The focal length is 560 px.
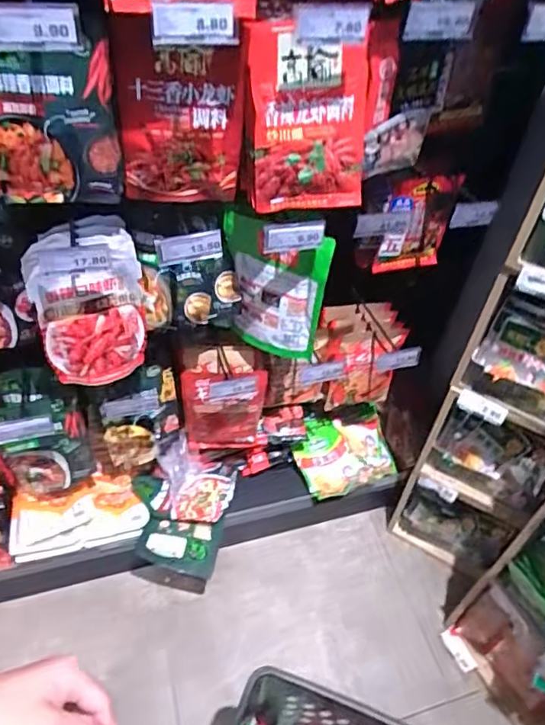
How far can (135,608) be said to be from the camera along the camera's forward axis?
1.379 m

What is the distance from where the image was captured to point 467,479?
4.282ft

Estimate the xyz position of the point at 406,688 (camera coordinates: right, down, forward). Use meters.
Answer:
(0.309, 0.753, 1.309)

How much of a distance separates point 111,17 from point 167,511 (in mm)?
1023

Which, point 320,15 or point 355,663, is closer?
point 320,15

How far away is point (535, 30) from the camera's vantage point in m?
0.827

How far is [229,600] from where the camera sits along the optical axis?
55.14 inches

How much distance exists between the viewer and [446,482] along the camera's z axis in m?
1.333

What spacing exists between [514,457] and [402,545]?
434 millimetres

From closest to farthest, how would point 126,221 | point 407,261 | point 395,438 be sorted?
point 126,221 → point 407,261 → point 395,438

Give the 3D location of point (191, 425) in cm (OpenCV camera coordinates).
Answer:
(-18.9, 14.8, 131.0)

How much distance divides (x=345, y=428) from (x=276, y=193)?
33.30 inches

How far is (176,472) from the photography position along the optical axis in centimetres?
140.1

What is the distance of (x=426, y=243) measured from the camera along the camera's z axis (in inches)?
50.29

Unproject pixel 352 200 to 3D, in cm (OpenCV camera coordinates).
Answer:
(12.9, -26.3, 90.2)

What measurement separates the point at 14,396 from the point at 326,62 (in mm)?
917

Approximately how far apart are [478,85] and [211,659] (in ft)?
4.464

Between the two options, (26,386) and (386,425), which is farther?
(386,425)

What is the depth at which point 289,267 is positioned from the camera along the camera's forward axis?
1.014 meters

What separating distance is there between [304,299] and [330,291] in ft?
1.232

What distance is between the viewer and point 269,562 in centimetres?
147.0

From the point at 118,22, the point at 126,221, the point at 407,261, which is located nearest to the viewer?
the point at 118,22

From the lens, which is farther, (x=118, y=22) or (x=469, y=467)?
(x=469, y=467)
